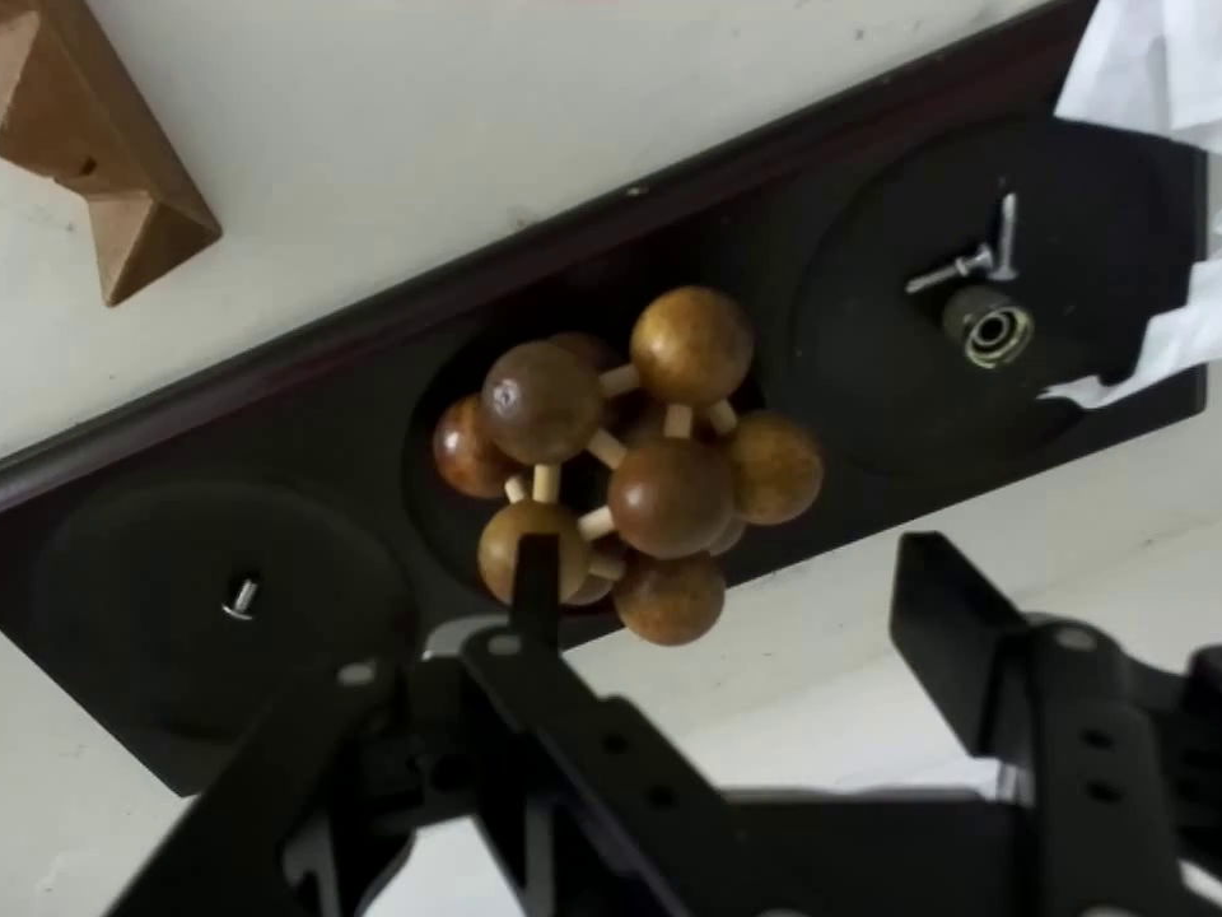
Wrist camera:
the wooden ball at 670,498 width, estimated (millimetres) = 24
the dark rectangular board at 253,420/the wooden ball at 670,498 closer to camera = wooden ball
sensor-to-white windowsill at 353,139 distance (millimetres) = 184
